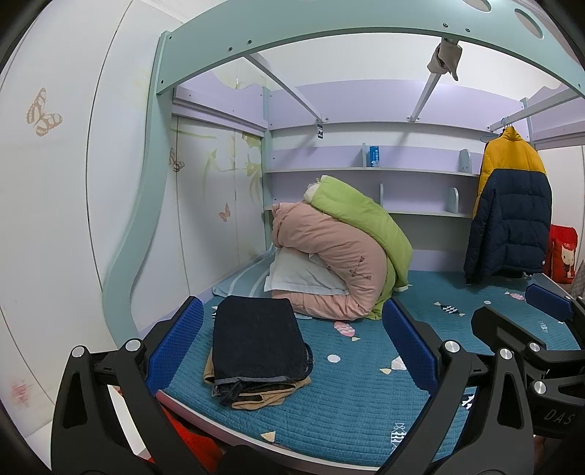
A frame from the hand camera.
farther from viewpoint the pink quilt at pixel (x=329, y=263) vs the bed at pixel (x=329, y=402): pink quilt
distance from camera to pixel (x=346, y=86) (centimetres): 113
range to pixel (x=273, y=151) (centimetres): 143
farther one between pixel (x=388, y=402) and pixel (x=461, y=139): pixel (x=461, y=139)
